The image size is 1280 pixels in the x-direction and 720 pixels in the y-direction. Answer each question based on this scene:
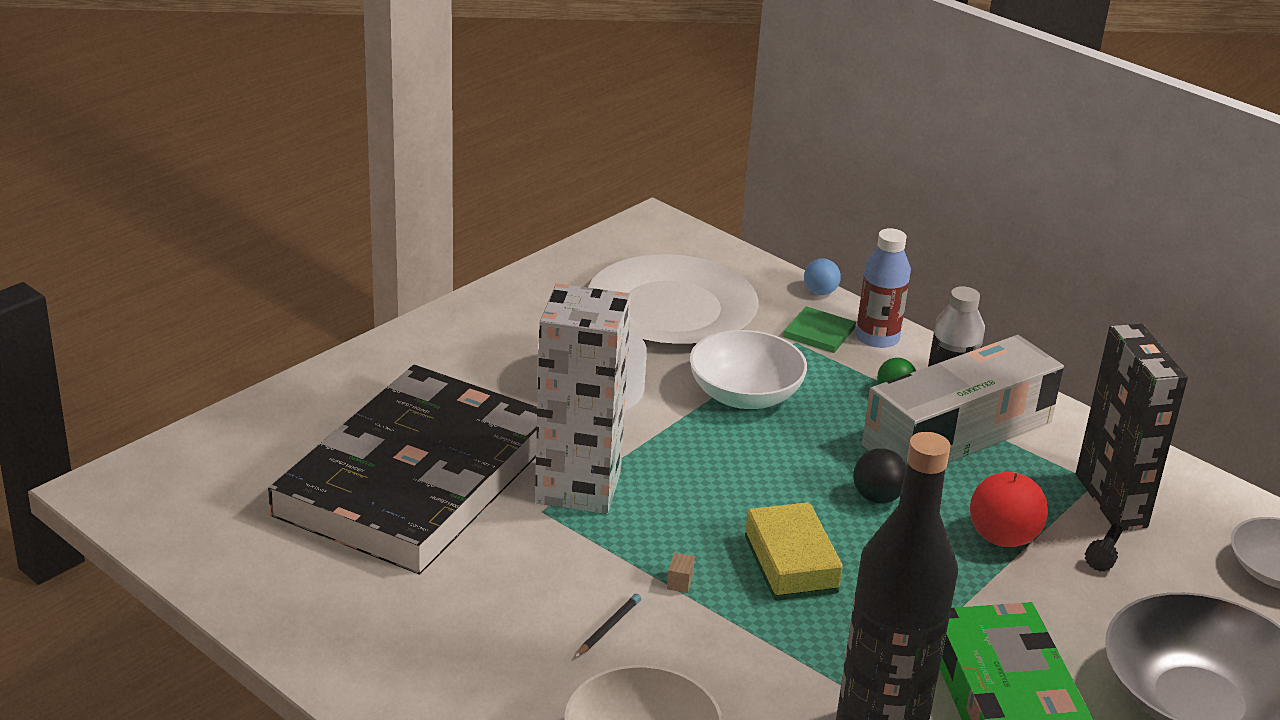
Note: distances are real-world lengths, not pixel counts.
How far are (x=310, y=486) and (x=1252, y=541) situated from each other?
905 millimetres

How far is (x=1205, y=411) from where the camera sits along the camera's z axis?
6.844 feet

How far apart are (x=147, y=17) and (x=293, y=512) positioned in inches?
131.54

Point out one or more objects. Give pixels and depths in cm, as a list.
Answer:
- tile (819,329): 202.3 cm
- sponge (793,551): 165.0 cm

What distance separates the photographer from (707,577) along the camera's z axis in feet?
5.461

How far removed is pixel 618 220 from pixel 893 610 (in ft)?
3.102

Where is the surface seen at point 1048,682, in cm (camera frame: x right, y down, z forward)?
(34.3, 27.1, 151.2)

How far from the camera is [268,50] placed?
15.030 feet

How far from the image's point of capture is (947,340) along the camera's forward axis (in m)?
1.887

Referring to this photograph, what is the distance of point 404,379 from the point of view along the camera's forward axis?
1.850 m

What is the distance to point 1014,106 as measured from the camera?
210.7 centimetres

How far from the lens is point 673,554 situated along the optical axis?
165.5cm

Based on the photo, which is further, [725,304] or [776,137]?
[776,137]

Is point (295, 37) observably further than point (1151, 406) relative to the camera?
Yes

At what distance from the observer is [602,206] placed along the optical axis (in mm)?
3978

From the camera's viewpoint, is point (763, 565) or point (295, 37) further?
point (295, 37)

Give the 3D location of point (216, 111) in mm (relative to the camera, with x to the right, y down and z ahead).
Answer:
(-1006, -591, 4273)

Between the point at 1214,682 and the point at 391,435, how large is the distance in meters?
0.799
